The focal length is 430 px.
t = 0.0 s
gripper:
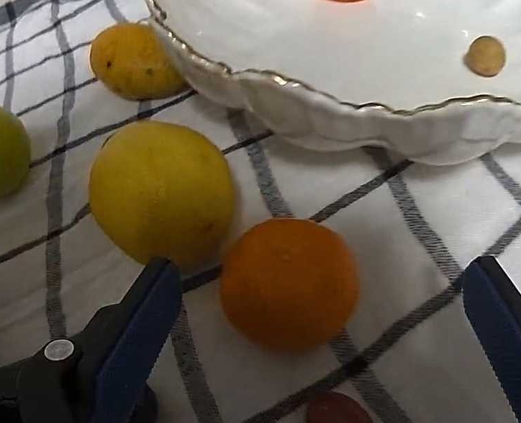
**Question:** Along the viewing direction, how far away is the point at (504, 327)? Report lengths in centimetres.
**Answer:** ~8.0 centimeters

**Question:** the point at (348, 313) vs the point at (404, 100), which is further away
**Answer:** The point at (404, 100)

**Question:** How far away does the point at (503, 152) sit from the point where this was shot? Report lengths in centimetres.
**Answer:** ~18.5 centimeters

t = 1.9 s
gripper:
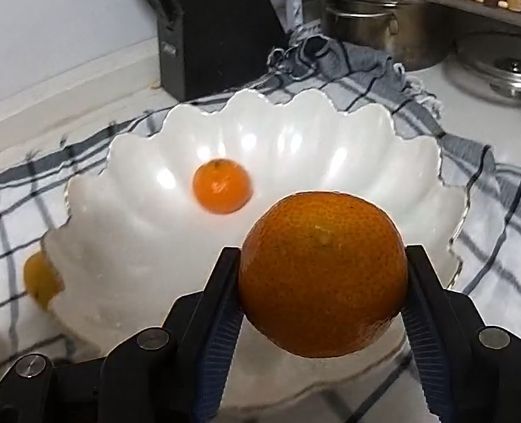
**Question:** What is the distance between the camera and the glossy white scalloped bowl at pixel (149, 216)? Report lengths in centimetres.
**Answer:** ~35.5 centimeters

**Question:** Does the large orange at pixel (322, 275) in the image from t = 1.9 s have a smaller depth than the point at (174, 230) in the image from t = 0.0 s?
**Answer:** Yep

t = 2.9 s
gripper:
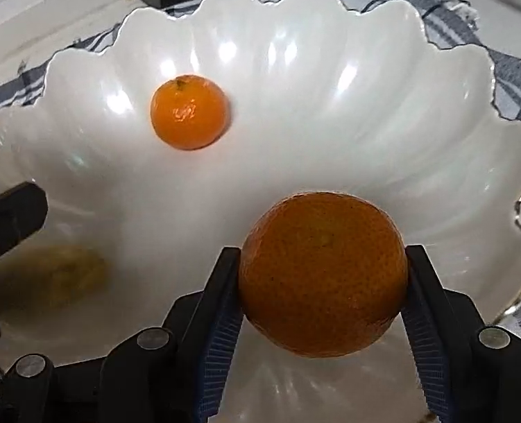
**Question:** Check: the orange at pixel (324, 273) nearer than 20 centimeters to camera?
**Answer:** Yep

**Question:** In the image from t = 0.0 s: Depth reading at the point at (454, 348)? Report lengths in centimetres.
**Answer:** ~13.7 centimeters

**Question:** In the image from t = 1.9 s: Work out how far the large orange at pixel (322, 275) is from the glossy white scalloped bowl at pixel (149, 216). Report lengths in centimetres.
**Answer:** ~28.1 centimeters

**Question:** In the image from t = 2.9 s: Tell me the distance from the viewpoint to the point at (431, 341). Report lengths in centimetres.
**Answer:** ~8.2 centimeters

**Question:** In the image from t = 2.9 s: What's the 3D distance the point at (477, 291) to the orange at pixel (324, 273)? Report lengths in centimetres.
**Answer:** ~7.7 centimeters

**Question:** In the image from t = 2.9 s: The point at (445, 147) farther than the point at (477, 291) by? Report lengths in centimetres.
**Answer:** ~6.3 centimeters

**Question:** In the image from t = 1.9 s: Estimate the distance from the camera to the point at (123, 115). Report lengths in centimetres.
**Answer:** ~52.6 centimeters

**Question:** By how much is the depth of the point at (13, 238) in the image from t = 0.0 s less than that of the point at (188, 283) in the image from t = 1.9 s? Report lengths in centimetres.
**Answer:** 12.0 centimeters

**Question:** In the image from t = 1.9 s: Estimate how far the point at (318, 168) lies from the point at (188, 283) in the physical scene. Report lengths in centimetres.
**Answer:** ~14.8 centimeters

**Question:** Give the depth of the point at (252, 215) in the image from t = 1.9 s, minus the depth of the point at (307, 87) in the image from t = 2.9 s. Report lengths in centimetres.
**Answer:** 9.0 centimeters

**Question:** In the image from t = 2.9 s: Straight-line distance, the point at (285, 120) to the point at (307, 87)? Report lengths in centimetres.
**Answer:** ~2.6 centimeters

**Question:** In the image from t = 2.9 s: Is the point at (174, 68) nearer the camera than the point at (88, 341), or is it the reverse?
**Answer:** The point at (88, 341)

